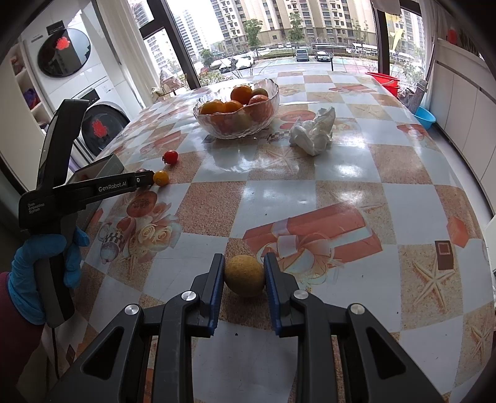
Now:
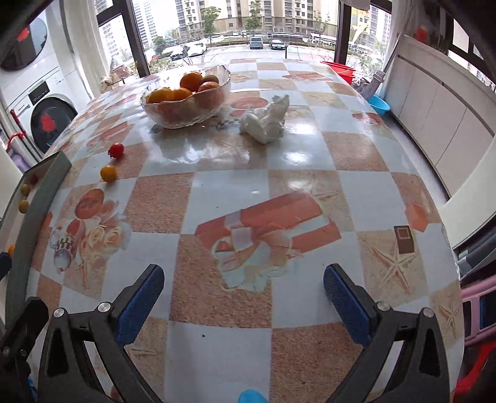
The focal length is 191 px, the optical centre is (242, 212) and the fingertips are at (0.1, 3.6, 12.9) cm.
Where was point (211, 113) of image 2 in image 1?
[262, 126]
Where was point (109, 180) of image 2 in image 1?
[162, 184]
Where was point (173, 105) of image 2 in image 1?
[225, 117]
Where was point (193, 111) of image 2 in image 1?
[245, 123]
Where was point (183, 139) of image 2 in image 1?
[235, 149]
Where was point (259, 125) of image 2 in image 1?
[307, 137]
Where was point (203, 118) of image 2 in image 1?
[255, 130]
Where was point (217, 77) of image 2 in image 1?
[265, 90]
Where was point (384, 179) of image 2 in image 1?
[428, 191]
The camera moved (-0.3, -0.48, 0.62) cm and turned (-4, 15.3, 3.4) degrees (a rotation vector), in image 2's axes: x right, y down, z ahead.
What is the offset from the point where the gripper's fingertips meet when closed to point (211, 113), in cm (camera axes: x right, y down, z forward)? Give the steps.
In image 1: (262, 126)
Lens distortion: too large to triangulate
Depth: about 20.5 cm
Right of the camera: about -3.8 cm
Down from the camera: about -11.8 cm
From the fingertips = (right, down, depth) - fingertips = (-3.8, -11.8, 20.5) - (0.1, 3.6, 12.9) = (-3.9, -15.4, 7.6) cm
If I closed now, would that point be between the fingertips? no
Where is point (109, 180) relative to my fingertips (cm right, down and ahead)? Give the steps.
In image 1: (162, 184)
Lens distortion: too large to triangulate
Depth: about 17.4 cm
Right of the camera: about -15.0 cm
Down from the camera: about -3.5 cm
From the fingertips = (right, down, depth) - fingertips = (-15.0, -3.5, 17.4) - (0.1, 3.6, 12.9) = (-15.1, -7.1, 4.5) cm
If I closed now, would that point be between the fingertips? no
